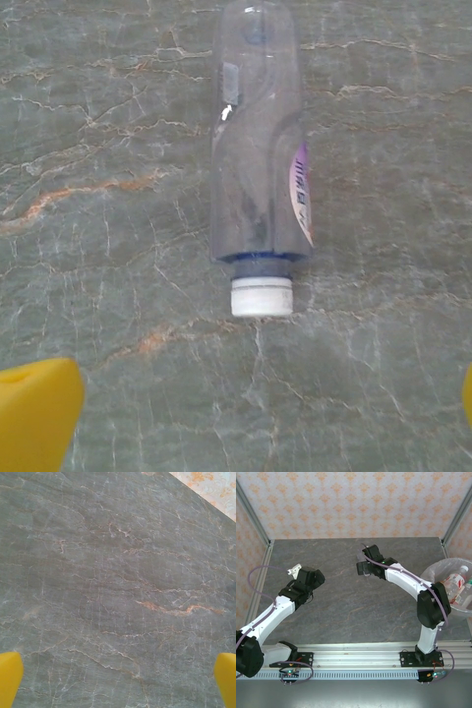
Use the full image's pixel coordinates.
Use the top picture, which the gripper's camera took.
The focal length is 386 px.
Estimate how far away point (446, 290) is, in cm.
23.4
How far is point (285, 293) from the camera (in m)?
0.195
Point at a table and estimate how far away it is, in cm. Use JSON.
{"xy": [425, 148], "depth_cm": 25.8}
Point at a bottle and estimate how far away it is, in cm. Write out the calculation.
Location: (253, 148)
Edges: (211, 158), (306, 158)
Size in the image = 306 - 211 = 95 px
Real size ≈ 5.1 cm
Depth = focal length * real size / size in the image = 386 * 5.1 / 95 = 20.7 cm
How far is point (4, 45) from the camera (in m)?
0.270
